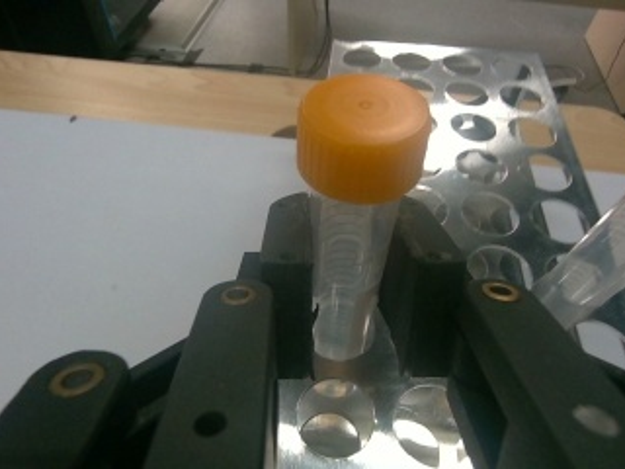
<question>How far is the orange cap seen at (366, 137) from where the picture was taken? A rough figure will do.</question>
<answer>Estimated at 6 centimetres.</answer>
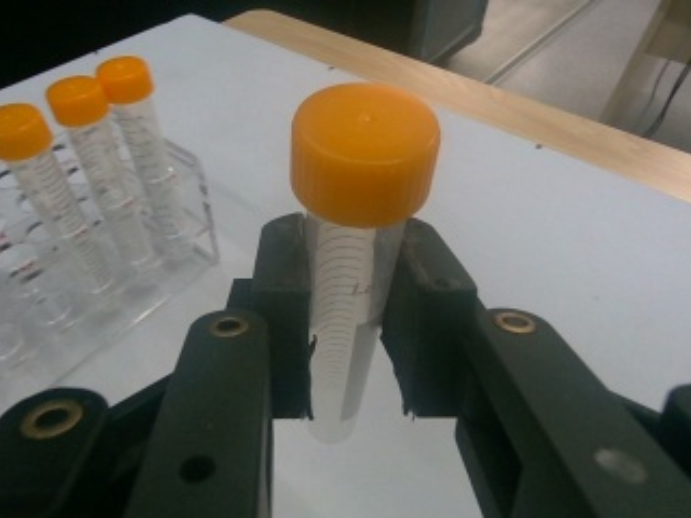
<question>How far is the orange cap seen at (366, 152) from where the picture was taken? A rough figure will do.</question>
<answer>Estimated at 6 centimetres.</answer>
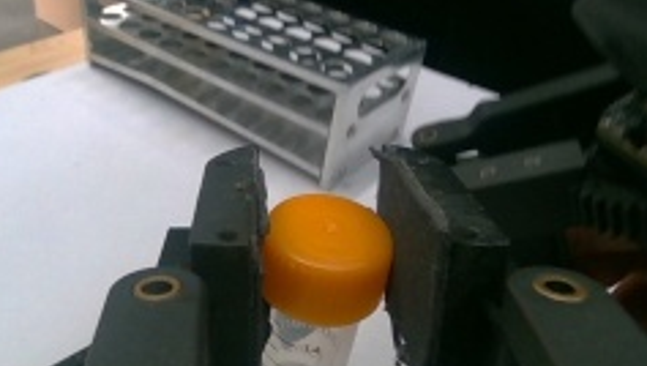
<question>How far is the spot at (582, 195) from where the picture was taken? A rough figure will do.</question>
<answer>Estimated at 14 centimetres.</answer>
